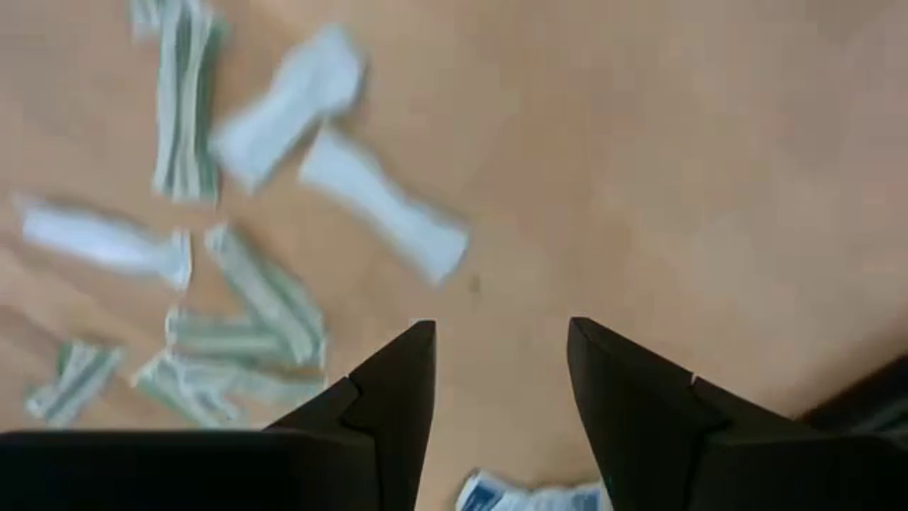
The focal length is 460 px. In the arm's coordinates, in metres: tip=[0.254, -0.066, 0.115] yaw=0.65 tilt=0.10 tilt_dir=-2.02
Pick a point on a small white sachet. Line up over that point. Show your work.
Small white sachet: pixel (342, 171)
Spot straight below the gripper: (501, 199)
Gap right in the picture ≈ -0.075 m
Gap up in the picture ≈ 0.012 m
Picture right, in the arm's axes = (cos(yaw), sin(yaw)) = (cos(0.65), sin(0.65)) = (0.796, 0.605)
Picture up, in the arm's axes = (-sin(yaw), cos(yaw)) = (-0.605, 0.796)
Move = gap right × picture right + gap up × picture up = -0.075 × (0.796, 0.605) + 0.012 × (-0.605, 0.796) = (-0.067, -0.036) m
New position = tip + move = (0.254, -0.066) + (-0.067, -0.036) = (0.187, -0.102) m
Distance to move = √((-0.067)² + (-0.036)²) = 0.076 m
Lined up already (within 0.02 m)? 0.076 ≥ 0.02, so no
